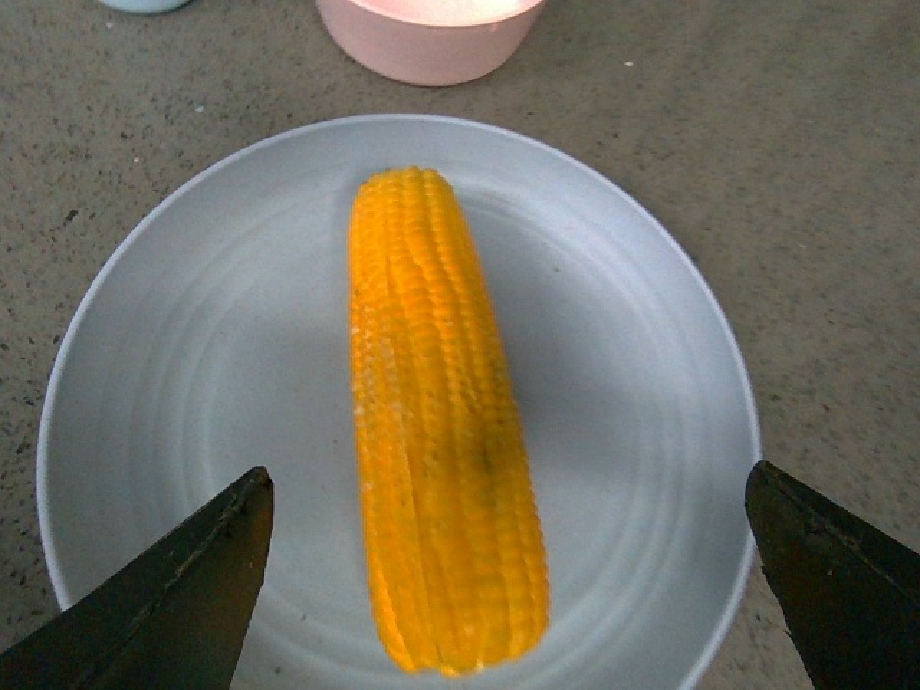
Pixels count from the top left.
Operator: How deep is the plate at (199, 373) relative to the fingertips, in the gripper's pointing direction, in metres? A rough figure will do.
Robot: Estimated 0.08 metres.
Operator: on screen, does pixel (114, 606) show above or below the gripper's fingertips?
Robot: Pixel (114, 606) appears below the gripper's fingertips in the photo.
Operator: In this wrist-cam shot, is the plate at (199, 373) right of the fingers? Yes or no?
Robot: no
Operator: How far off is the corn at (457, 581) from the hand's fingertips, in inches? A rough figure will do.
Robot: About 2 inches from the corn at (457, 581).
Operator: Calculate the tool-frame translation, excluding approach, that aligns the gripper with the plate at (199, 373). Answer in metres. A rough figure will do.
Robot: Move 0.09 metres to the left and 0.03 metres down.
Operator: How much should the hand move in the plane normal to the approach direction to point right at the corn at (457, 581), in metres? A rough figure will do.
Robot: The sideways and vertical offset from the gripper's axis to the corn at (457, 581) is 0.01 metres to the left and 0.05 metres down.
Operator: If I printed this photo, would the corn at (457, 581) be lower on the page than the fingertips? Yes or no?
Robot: Yes.
